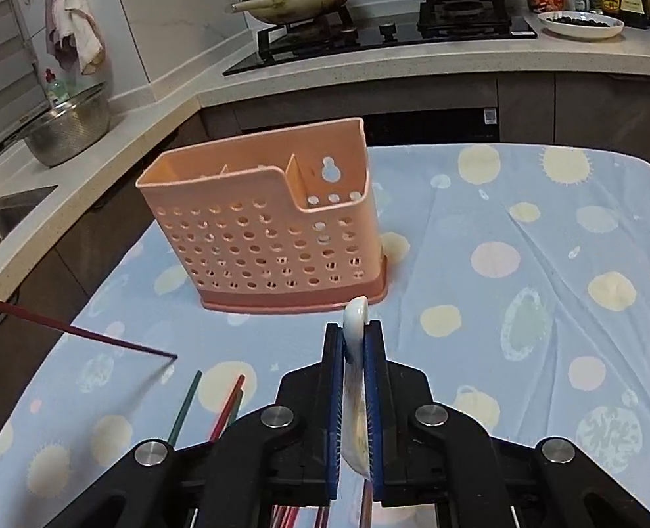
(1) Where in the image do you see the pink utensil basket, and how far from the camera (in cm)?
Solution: column 264, row 232, 30.9 cm
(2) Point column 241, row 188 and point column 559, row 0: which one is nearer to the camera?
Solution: point column 241, row 188
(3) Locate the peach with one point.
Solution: No peach visible.
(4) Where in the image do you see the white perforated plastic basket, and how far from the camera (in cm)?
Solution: Can't see any white perforated plastic basket.
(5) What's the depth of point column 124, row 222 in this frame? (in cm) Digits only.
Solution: 73.7
